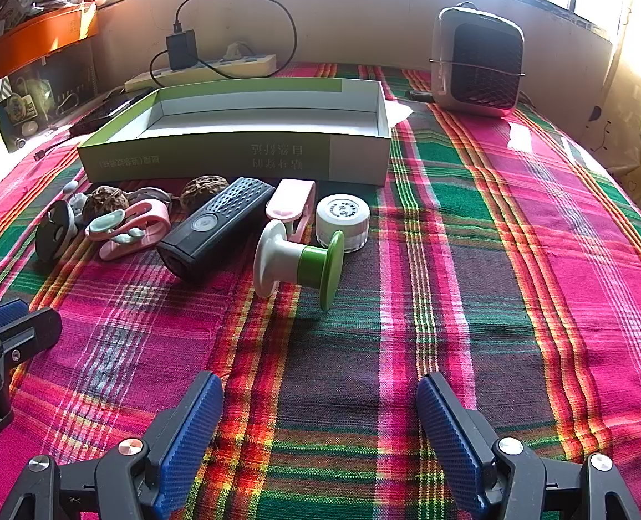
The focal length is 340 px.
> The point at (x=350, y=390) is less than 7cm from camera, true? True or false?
false
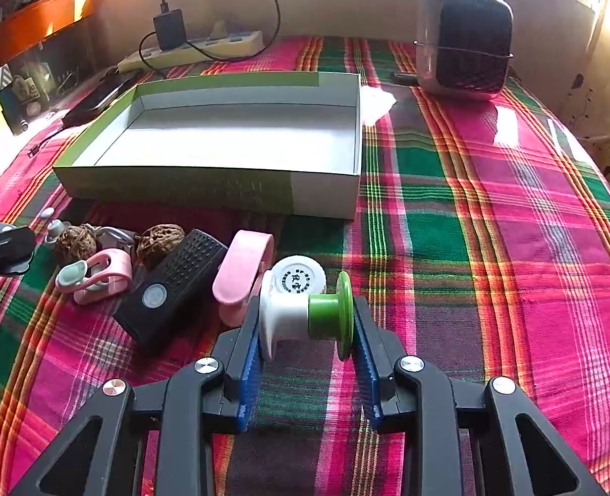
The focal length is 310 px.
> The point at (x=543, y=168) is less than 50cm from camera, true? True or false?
true
